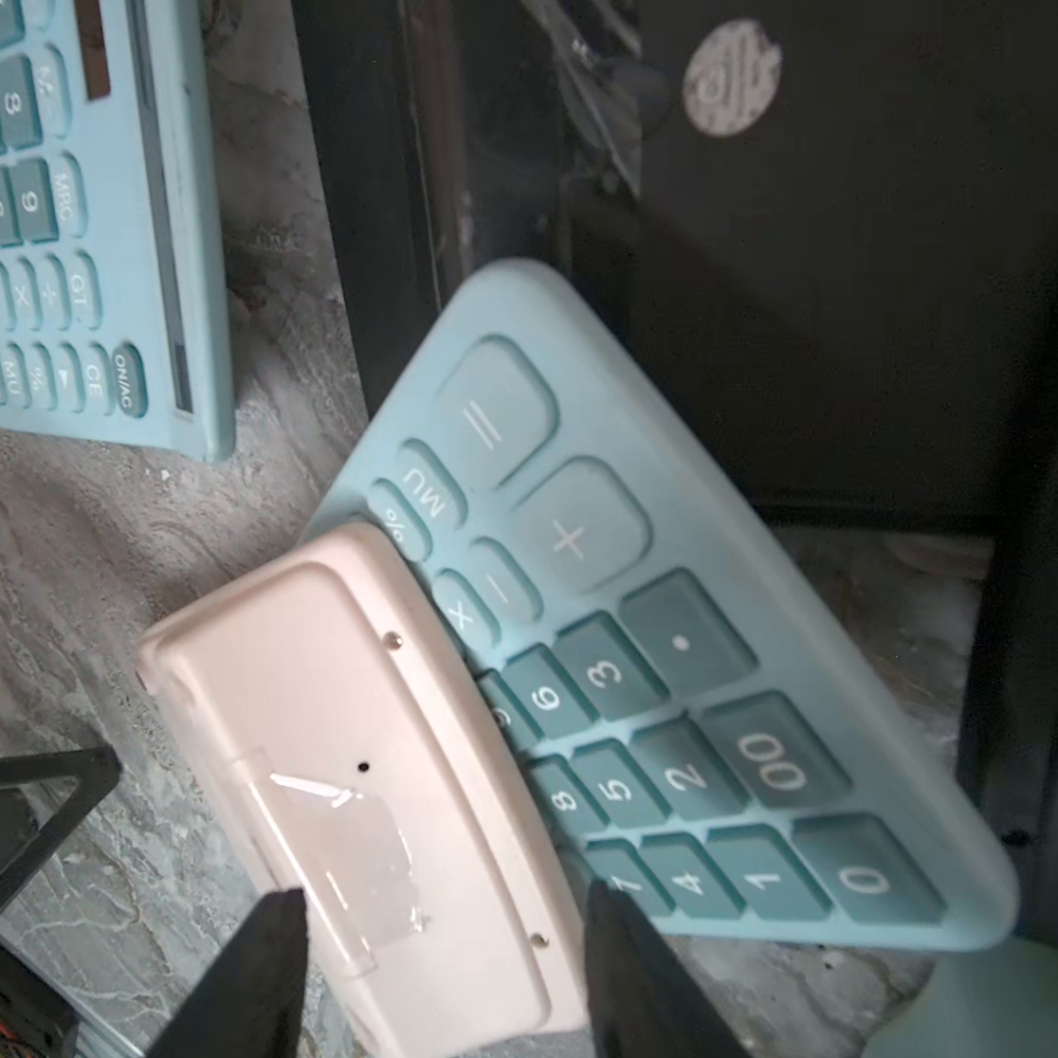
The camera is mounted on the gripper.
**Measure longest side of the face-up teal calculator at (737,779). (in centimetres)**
11.6 centimetres

